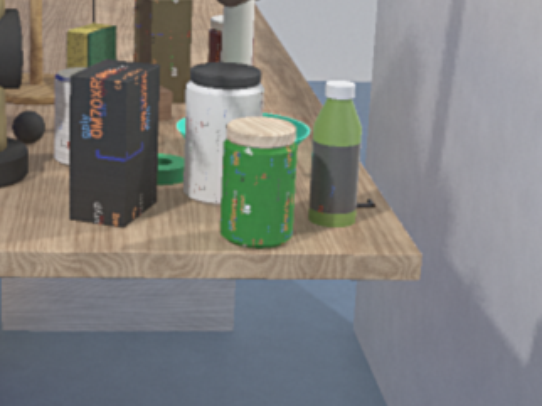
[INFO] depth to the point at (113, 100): 1.23 meters
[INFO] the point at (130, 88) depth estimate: 1.23 meters
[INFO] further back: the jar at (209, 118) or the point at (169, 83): the point at (169, 83)
